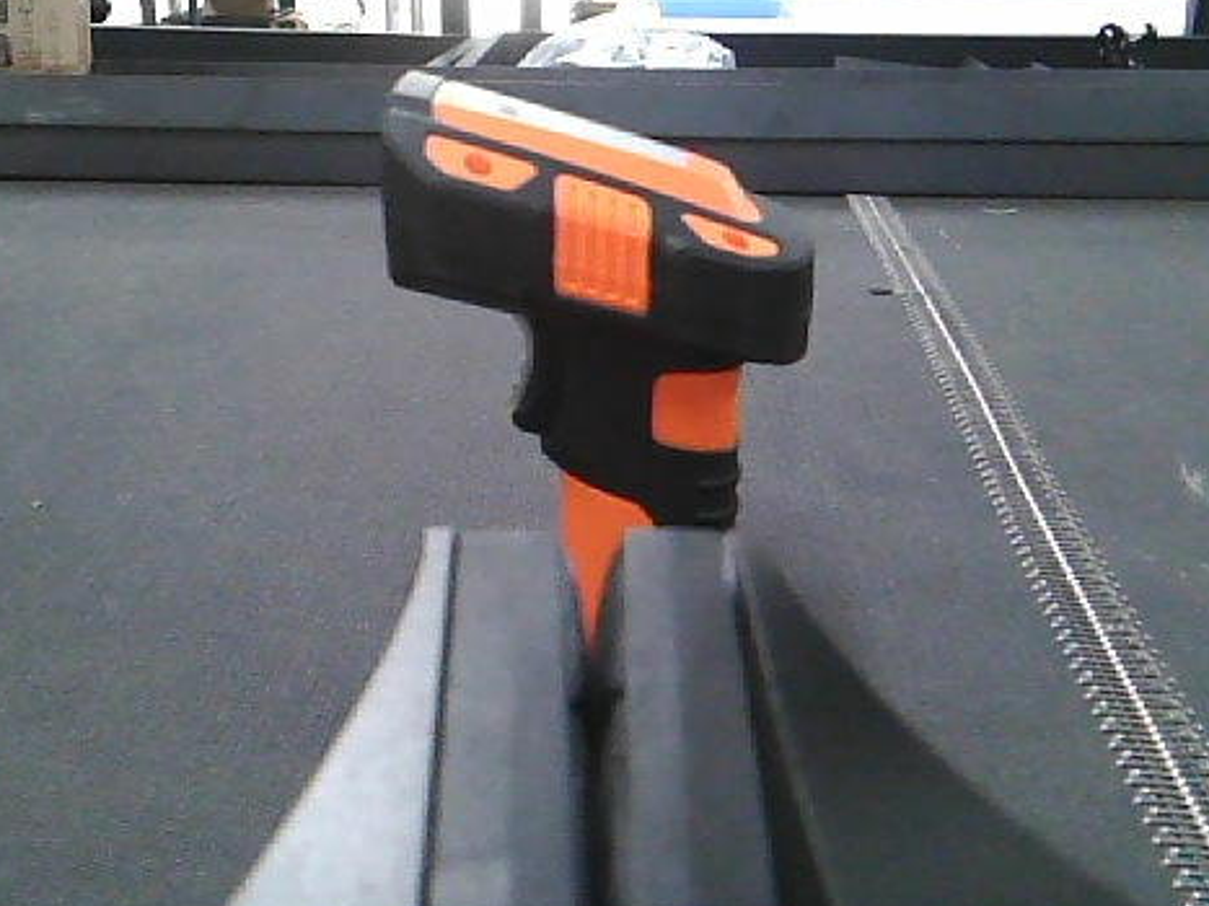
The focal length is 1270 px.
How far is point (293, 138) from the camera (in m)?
0.921
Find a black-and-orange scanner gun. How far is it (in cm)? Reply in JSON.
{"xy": [656, 278], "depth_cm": 26.9}
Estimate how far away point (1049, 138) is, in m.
0.882
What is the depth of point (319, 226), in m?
0.830
